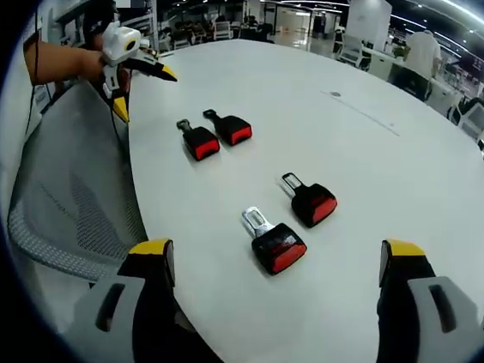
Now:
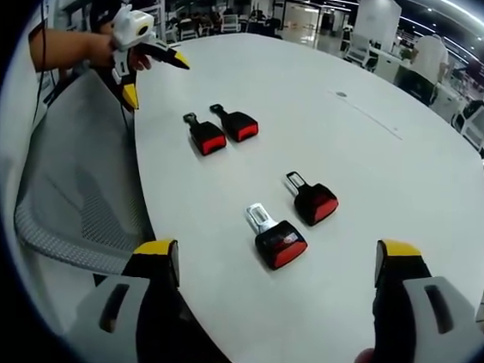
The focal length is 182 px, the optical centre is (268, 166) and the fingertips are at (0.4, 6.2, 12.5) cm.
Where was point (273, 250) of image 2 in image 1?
[271, 254]
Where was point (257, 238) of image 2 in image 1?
[253, 242]
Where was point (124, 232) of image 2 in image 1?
[121, 243]
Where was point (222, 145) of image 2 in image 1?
[216, 149]
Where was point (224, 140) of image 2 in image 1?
[217, 144]
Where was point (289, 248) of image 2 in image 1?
[288, 251]
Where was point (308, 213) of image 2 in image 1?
[306, 214]
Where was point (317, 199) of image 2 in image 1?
[314, 200]
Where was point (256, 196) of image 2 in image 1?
[251, 200]
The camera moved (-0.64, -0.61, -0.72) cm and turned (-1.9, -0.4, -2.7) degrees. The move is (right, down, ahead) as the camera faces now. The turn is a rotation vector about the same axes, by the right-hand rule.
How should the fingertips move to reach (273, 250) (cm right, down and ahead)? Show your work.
Match in image 1: (271, 254)
Lens distortion: small
Corrected for the turn = (271, 254) rotated by (1.9, 0.4, 2.7) degrees = (268, 247)
Parallax in x = 268 - 273 = -5 px, too small to triangulate
Estimated depth ≈ 19.5 cm
Right of the camera ≈ 0.6 cm
Down from the camera ≈ 9.6 cm
From the fingertips = (right, down, depth) - fingertips = (0.6, 9.6, 19.5) - (0.4, 6.2, 12.5) = (0.2, 3.4, 7.0) cm
Between the fingers? no
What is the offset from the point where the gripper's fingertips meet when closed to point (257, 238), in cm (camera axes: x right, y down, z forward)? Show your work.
Match in image 1: (253, 242)
Lens distortion: small
Corrected for the turn = (253, 242) rotated by (1.9, 0.4, 2.7) degrees = (251, 234)
Parallax in x = 251 - 257 = -6 px, too small to triangulate
Estimated depth ≈ 21.1 cm
Right of the camera ≈ -1.4 cm
Down from the camera ≈ 8.7 cm
From the fingertips = (right, down, depth) - fingertips = (-1.4, 8.7, 21.1) - (0.4, 6.2, 12.5) = (-1.8, 2.5, 8.6) cm
Between the fingers? no
